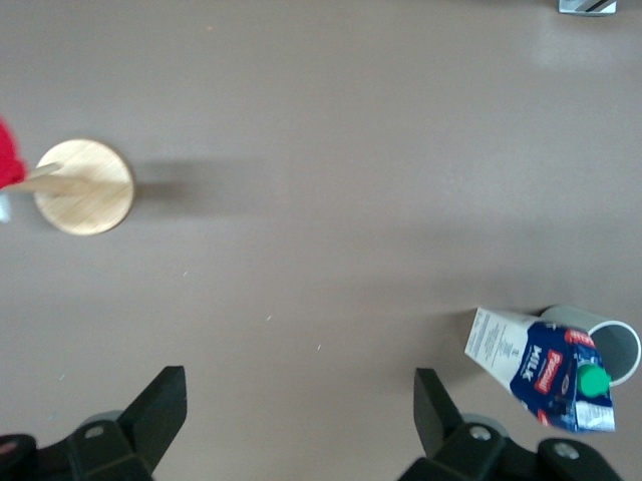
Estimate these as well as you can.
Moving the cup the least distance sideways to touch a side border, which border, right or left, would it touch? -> right
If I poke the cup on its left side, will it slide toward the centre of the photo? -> no
